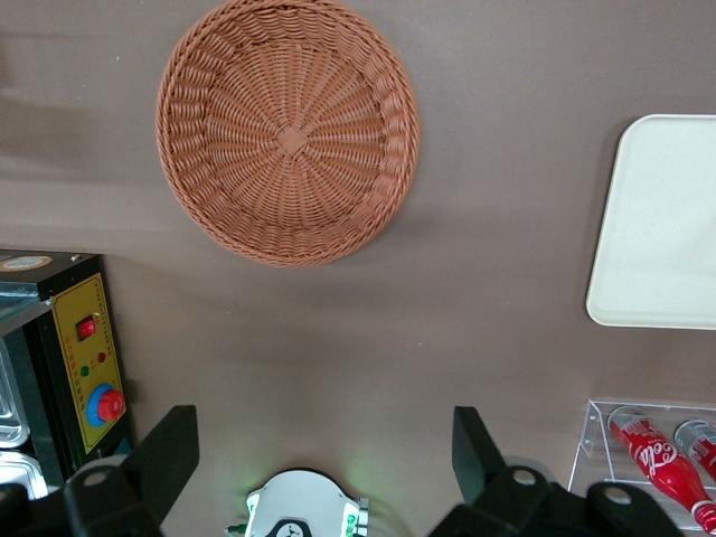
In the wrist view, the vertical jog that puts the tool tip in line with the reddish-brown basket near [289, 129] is 16 cm up.
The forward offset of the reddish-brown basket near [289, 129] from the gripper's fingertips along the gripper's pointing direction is 39 cm.
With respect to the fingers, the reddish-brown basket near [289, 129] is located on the left.
